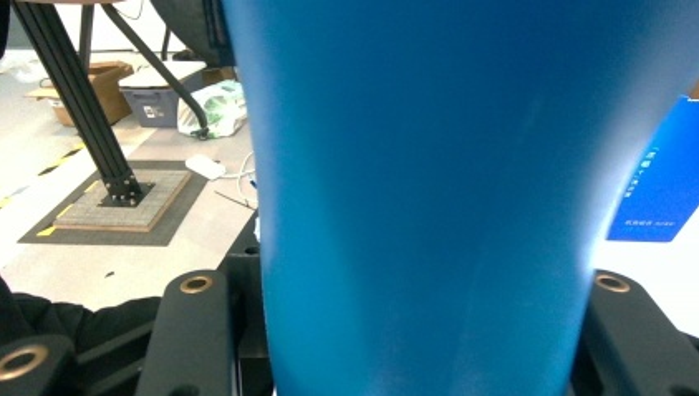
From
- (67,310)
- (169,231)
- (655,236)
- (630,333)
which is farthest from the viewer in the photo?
(169,231)

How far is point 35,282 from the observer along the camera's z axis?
4.375 ft

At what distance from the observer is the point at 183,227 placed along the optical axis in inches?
61.58

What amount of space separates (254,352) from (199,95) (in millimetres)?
2611

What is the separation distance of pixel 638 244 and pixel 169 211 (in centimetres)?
171.7

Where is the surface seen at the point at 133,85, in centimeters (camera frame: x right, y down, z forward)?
(-151.3, -78.9, 250.2)

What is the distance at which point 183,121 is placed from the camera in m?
2.393

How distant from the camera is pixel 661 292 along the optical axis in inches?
13.00

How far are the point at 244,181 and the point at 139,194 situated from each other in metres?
0.497

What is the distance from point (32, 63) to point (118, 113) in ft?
6.227

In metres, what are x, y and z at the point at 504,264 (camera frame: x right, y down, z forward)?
(0.020, 0.009, 0.047)

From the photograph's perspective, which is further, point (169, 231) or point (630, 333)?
point (169, 231)

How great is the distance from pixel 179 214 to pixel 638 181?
1.673 metres

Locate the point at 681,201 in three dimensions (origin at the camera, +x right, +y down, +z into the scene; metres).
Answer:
(0.321, 0.003, 0.346)

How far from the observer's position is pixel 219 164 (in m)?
1.996

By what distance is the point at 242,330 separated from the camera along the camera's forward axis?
0.080 m

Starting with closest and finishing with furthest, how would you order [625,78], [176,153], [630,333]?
[625,78] → [630,333] → [176,153]

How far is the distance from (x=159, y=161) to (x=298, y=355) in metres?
2.288

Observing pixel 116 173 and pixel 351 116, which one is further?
pixel 116 173

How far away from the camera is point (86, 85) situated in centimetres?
146.4

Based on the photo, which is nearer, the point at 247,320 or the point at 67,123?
the point at 247,320

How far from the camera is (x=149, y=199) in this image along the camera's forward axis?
172.3 cm

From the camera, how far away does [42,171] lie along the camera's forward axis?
2.087 metres
